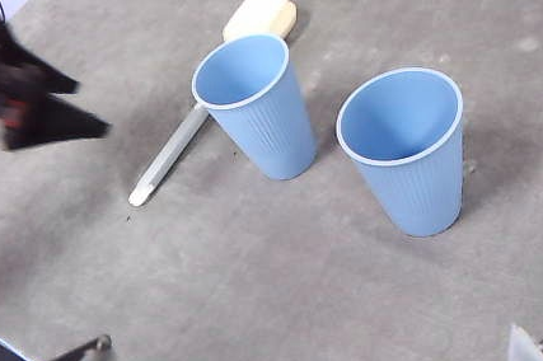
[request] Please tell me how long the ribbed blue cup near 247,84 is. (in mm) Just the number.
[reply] 118
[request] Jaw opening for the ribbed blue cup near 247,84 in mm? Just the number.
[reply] 70
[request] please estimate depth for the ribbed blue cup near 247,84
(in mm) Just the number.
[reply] 490
